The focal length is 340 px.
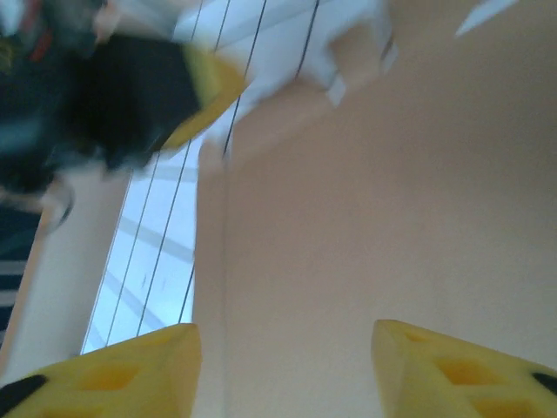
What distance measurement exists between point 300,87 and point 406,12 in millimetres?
111

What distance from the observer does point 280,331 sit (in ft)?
0.934

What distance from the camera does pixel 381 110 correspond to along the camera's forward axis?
26.3 centimetres

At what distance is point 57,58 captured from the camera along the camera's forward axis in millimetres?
146

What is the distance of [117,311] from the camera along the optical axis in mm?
537

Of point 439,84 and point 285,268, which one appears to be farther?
point 285,268

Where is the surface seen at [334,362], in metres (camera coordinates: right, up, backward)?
(0.040, -0.106, -0.243)

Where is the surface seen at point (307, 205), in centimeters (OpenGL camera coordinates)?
(2.5, 0.6, -29.5)

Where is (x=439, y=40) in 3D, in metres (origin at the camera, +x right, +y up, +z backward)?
(0.114, 0.121, -0.240)

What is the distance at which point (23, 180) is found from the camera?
0.545 feet

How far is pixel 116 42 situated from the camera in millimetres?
162

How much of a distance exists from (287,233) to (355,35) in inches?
7.26

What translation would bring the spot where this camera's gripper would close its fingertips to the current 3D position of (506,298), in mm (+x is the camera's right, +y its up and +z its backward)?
(118, -11, -86)

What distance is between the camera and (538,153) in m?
0.183

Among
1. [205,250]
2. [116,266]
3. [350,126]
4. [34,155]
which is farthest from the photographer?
[116,266]

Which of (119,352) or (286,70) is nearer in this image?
(119,352)

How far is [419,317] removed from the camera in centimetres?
20.9

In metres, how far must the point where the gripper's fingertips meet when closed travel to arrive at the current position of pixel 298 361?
0.191

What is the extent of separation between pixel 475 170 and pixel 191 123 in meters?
0.167

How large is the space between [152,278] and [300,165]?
0.285m

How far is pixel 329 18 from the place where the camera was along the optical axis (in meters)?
0.330

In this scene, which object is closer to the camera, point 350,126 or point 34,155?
point 34,155

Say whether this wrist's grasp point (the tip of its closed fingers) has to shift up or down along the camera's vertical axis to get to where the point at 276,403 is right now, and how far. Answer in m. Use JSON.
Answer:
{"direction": "down", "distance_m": 0.116}

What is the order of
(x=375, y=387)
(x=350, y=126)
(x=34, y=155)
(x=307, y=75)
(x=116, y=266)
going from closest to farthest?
1. (x=34, y=155)
2. (x=375, y=387)
3. (x=350, y=126)
4. (x=307, y=75)
5. (x=116, y=266)

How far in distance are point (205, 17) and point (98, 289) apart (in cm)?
50.0

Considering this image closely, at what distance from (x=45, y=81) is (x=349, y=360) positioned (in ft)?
0.769

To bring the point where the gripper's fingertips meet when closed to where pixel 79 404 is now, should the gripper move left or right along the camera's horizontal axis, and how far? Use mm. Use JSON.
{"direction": "left", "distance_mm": 36}
